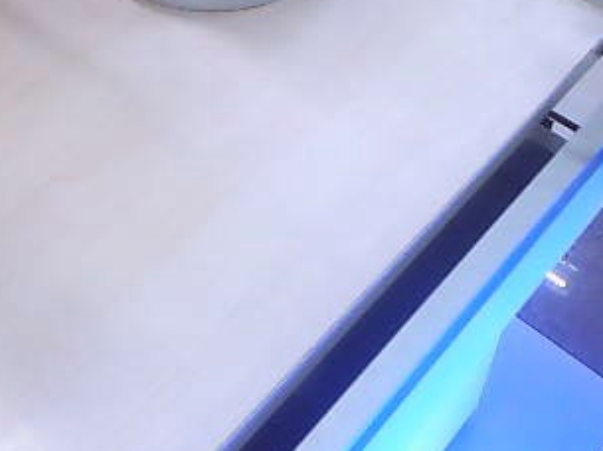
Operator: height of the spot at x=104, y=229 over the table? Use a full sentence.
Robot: Measured up from the table, the spot at x=104, y=229 is at 0.0 cm.
